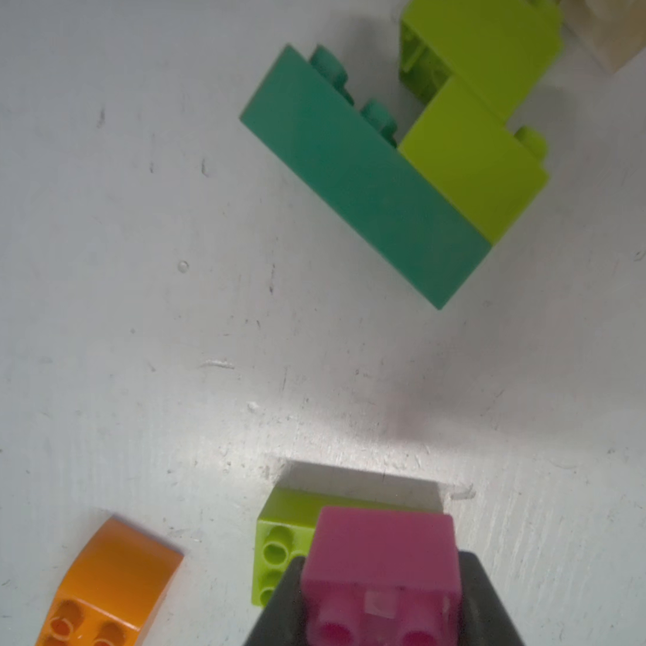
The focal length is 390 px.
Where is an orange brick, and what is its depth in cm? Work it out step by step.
Location: (108, 595)
Endpoints: (59, 584), (147, 628)
Size in pixels = √((147 - 59)² + (628 - 584)²) = 98 px
Physical size ≈ 3.3 cm
Distance = focal length × physical size / size in pixels = 390 × 3.3 / 98 = 13.1 cm
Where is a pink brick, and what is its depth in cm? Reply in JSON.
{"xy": [383, 553], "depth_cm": 8.7}
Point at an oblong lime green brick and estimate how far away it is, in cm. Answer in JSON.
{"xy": [284, 529], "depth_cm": 13.0}
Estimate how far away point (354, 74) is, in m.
0.11
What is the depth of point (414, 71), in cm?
10.4
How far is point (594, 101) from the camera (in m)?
0.11
